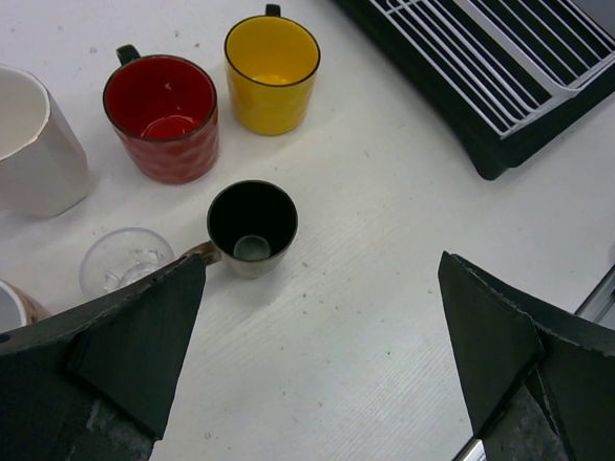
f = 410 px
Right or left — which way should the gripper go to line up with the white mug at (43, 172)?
left

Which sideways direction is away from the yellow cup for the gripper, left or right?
right

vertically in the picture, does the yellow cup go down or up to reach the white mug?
down

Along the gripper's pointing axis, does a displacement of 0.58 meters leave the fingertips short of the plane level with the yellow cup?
No

